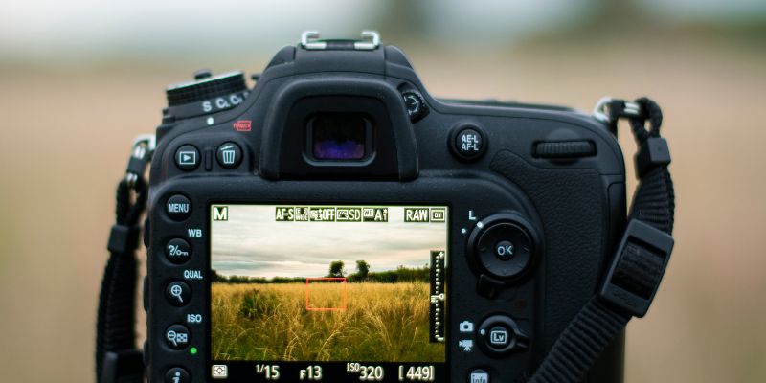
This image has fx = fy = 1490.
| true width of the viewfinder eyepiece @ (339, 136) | 17 mm |
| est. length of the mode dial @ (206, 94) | 22 mm |
